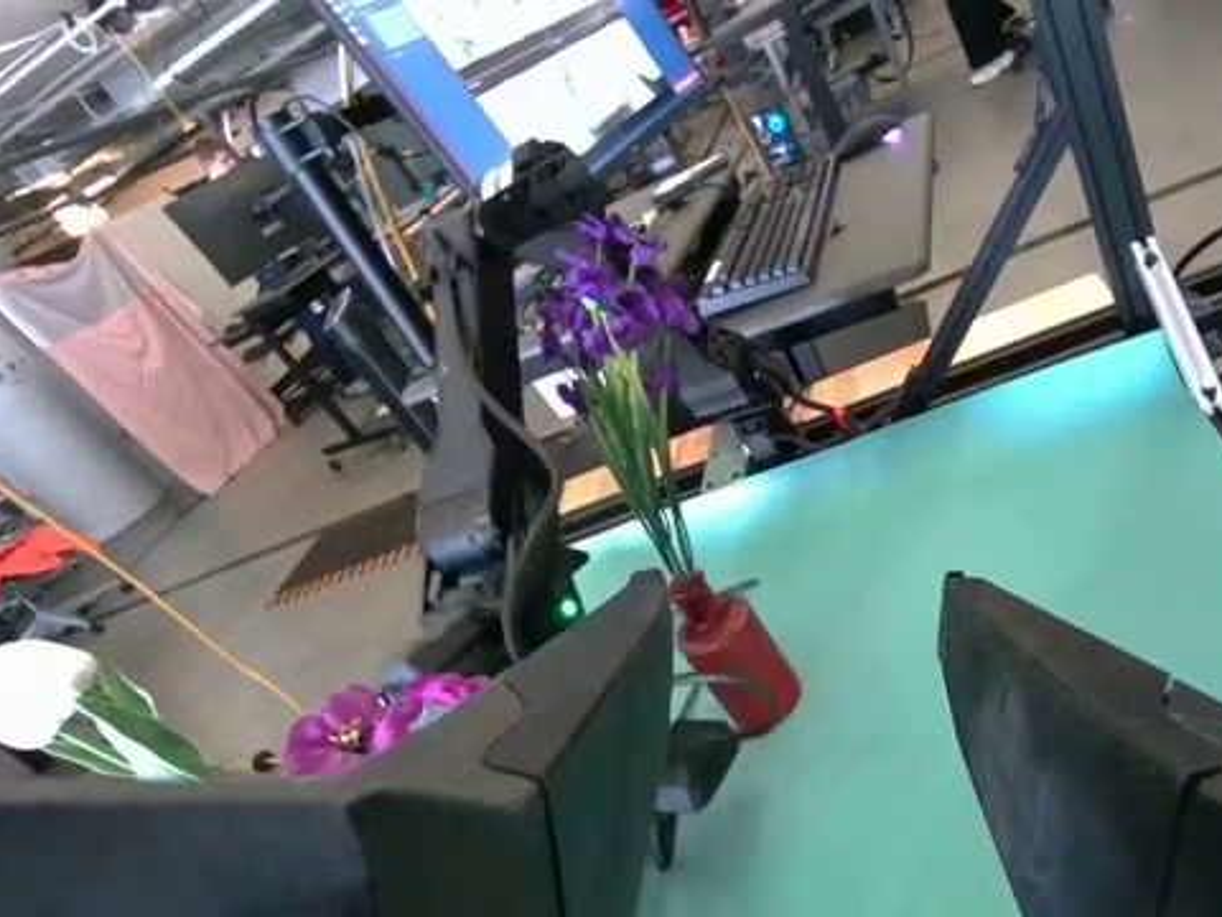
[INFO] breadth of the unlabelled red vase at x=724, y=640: 5cm
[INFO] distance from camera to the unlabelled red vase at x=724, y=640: 56cm
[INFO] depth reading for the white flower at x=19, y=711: 43cm
